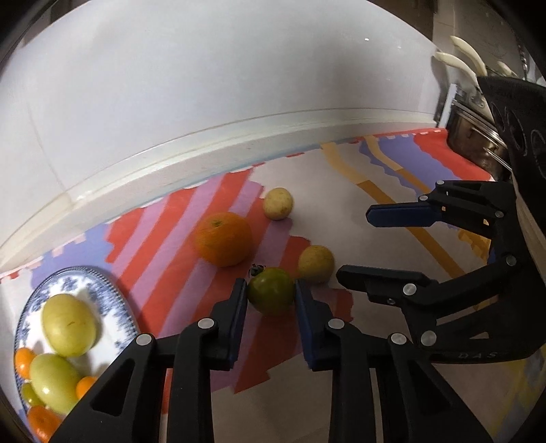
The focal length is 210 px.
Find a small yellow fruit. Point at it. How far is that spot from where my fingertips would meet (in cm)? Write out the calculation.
Where the fingertips would meet: pixel (270, 286), depth ≈ 13.1 cm
Small yellow fruit: pixel (277, 202), depth ≈ 17.6 cm
Forward = object depth - fingertip depth = 17.6 - 13.1 = 4.5 cm
Right of the fingertips ≈ 0.6 cm
Down from the fingertips ≈ -6.0 cm
Total distance = √(forward² + right² + down²) = √(4.5² + 0.6² + (-6.0)²) = 7.5 cm
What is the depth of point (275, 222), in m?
0.19
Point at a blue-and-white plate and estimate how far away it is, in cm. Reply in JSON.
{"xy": [114, 308], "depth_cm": 11.8}
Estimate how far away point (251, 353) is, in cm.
11.6
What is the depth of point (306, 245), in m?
0.17
